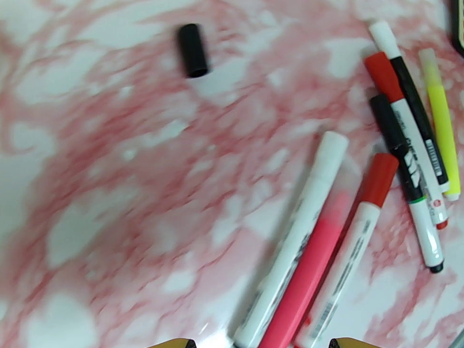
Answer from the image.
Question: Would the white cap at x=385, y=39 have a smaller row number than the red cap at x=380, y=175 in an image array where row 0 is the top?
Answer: Yes

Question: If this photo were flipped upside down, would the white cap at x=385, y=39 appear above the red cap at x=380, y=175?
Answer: No

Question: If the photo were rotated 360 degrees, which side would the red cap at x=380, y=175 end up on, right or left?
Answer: Right

